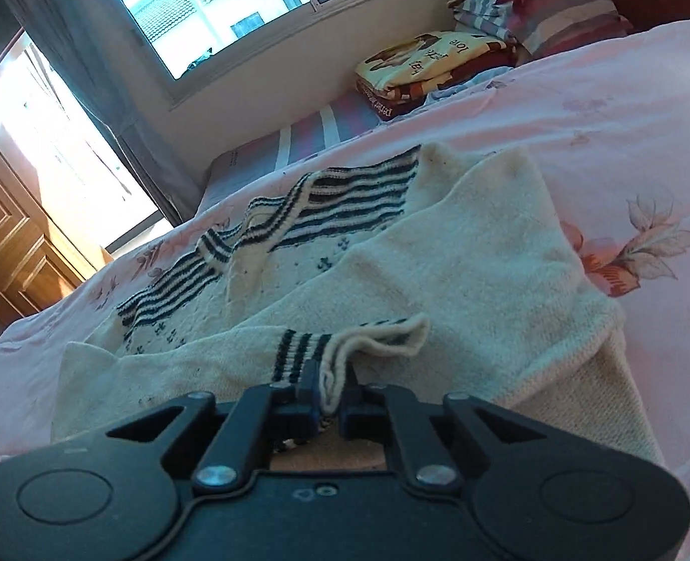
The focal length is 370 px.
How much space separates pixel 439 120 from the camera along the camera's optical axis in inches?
12.96

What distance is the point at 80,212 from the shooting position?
2175 mm

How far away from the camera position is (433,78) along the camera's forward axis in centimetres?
101.8

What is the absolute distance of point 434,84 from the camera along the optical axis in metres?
1.020

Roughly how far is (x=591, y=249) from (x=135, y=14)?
210.0 cm

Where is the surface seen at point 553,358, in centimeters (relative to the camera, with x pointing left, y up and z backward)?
(-8.2, -3.0, -12.8)

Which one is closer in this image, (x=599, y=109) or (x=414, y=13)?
(x=599, y=109)

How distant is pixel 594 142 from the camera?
8.62 inches

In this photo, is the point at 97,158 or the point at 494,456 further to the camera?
the point at 97,158

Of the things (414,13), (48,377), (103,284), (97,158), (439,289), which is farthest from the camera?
(97,158)

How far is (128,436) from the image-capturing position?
0.069 meters

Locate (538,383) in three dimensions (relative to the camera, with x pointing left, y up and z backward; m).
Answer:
(-0.074, -0.039, -0.126)

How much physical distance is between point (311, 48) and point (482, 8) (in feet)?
2.603

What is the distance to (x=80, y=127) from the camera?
2288 mm

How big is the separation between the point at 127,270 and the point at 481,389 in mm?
445

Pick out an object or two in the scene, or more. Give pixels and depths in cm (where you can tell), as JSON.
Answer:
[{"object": "bedspread", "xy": [639, 106]}, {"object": "sweater", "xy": [464, 262], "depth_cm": 19.2}]

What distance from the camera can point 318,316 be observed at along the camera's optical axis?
216mm

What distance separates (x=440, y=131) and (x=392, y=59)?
4.017 feet
